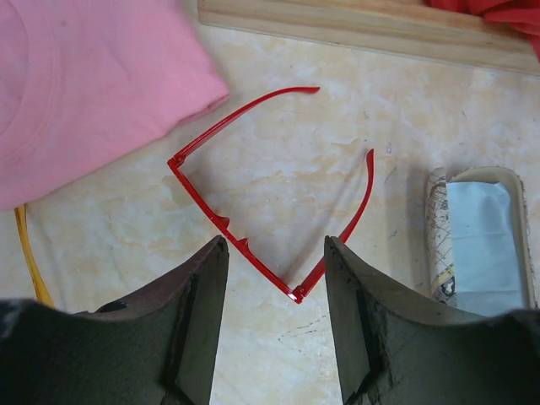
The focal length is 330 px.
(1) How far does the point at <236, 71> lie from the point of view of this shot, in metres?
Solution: Approx. 0.290 metres.
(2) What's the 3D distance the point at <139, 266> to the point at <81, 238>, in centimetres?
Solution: Approx. 5.0 centimetres.
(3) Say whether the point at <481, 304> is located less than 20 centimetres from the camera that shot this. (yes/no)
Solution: No.
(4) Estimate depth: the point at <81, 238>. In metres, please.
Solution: Approx. 0.260 metres.
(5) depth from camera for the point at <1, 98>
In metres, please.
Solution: Approx. 0.235 metres.
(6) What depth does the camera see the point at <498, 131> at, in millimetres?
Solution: Approx. 333 millimetres.
